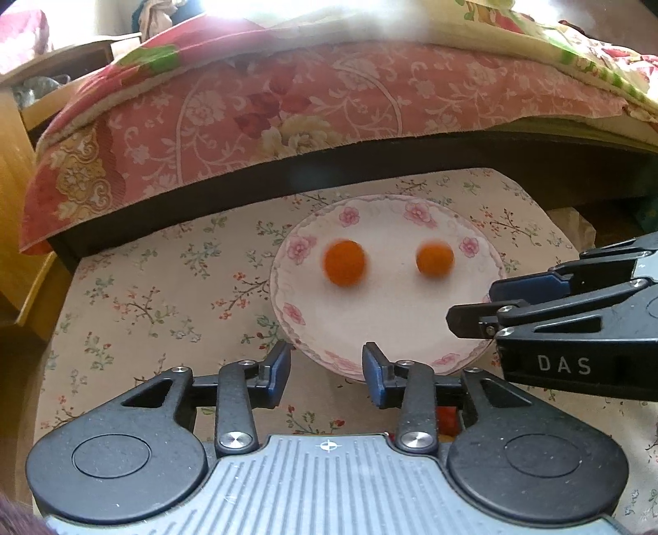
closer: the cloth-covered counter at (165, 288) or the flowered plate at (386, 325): flowered plate
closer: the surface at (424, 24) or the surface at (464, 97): surface at (424, 24)
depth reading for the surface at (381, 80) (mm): 280
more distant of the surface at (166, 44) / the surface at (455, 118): surface at (455, 118)
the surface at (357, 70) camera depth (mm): 272
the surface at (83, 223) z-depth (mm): 284
